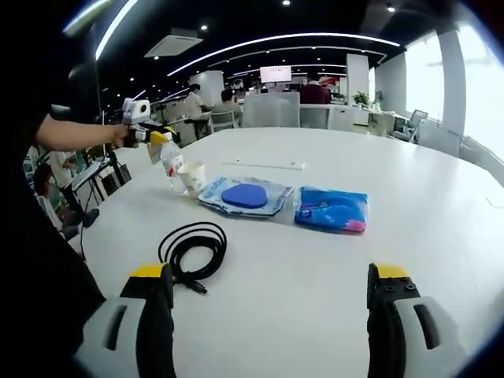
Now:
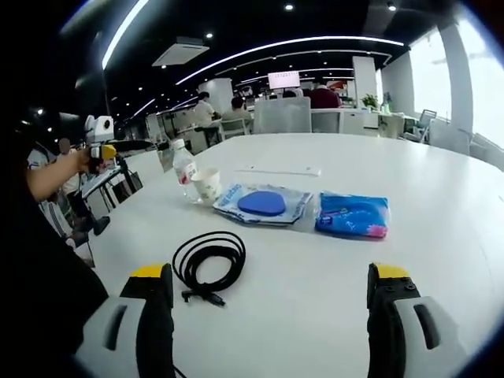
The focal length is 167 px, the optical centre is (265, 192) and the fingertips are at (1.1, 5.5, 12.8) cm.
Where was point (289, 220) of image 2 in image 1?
[270, 212]
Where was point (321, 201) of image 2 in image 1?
[301, 195]
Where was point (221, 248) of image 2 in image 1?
[204, 238]
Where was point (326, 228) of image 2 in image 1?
[305, 221]
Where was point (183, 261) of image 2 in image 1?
[168, 251]
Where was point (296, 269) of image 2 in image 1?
[275, 260]
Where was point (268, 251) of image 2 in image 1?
[250, 242]
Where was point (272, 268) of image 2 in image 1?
[252, 259]
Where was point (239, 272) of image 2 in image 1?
[221, 261]
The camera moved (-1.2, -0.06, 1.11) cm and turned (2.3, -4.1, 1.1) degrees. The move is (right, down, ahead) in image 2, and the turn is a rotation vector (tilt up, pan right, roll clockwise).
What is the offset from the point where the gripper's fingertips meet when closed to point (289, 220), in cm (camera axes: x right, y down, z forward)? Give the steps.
In image 1: (270, 212)
Lens distortion: small
With the camera's turn undone = (270, 212) rotated by (-2.3, 4.1, -1.1) degrees = (283, 219)
Disparity in x = 283 − 289 = -6 px, too small to triangulate
Depth ≈ 30.7 cm
Right of the camera ≈ 4.5 cm
Down from the camera ≈ 5.3 cm
From the fingertips = (right, down, depth) − fingertips = (4.5, 5.3, 30.7) − (1.1, 5.5, 12.8) = (3.4, -0.2, 17.9) cm
Would the fingertips close on that exact spot? no
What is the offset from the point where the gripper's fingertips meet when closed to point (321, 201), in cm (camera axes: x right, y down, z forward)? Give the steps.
In image 1: (301, 195)
Lens distortion: small
With the camera's turn undone = (301, 195) rotated by (-2.3, 4.1, -1.1) degrees = (314, 201)
Disparity in x = 314 − 321 = -7 px, too small to triangulate
Depth ≈ 30.4 cm
Right of the camera ≈ 10.7 cm
Down from the camera ≈ 1.9 cm
From the fingertips = (right, down, depth) − fingertips = (10.7, 1.9, 30.4) − (1.1, 5.5, 12.8) = (9.6, -3.6, 17.6) cm
Would the fingertips close on that exact spot? no
